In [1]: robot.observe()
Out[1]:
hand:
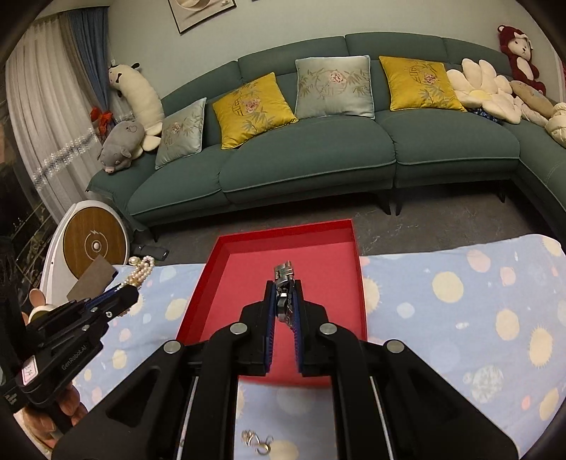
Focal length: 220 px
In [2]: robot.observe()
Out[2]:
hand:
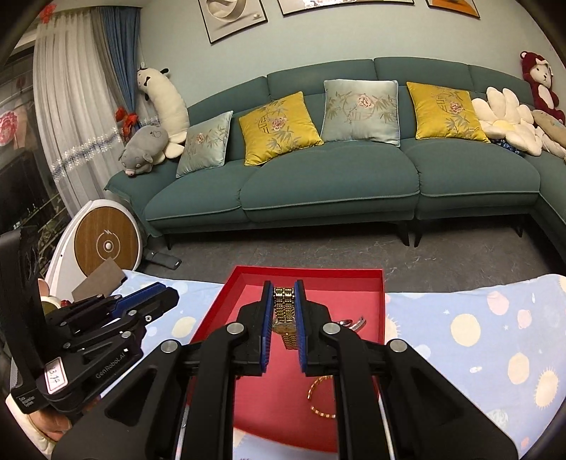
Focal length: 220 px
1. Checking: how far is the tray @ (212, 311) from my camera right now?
294 mm
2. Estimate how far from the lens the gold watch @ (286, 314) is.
114 mm
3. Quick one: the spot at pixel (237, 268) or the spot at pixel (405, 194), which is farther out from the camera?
the spot at pixel (405, 194)
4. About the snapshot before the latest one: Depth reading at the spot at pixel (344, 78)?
857 mm
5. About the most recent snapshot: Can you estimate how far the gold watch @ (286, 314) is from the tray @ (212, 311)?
223 mm
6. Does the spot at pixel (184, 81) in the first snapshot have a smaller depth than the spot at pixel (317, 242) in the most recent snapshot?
no
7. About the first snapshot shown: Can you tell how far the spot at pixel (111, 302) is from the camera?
126 mm
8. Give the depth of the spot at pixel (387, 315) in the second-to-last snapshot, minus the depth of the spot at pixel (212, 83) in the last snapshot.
-1107 mm
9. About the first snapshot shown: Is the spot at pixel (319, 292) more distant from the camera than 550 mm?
no
